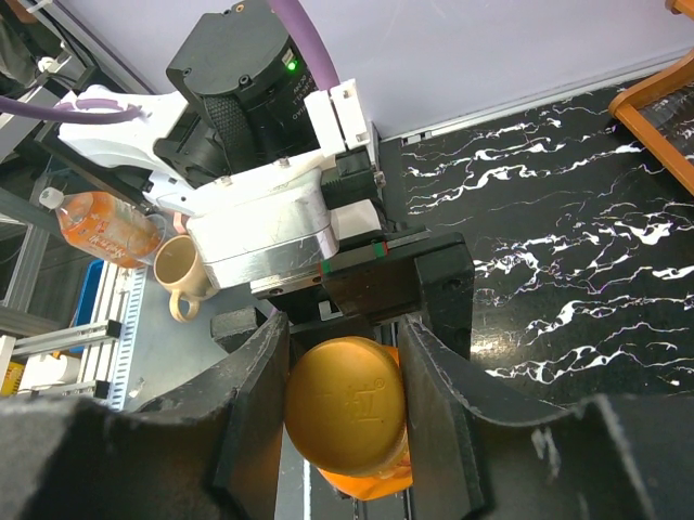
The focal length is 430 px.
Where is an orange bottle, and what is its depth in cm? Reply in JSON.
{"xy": [100, 224], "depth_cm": 69.7}
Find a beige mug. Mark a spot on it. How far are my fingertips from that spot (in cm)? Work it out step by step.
Where the fingertips would meet: pixel (346, 320), depth ≈ 14.9 cm
Beige mug: pixel (179, 271), depth ≈ 67.7 cm
Ahead = object depth − fingertip depth = 67.7 − 14.9 = 52.8 cm
Right of the fingertips ≈ -27.3 cm
Down from the fingertips ≈ -0.9 cm
Distance = √(ahead² + right² + down²) = √(52.8² + (-27.3)² + (-0.9)²) = 59.4 cm
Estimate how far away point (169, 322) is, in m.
0.729
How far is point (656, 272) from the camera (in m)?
0.483
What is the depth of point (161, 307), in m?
0.751
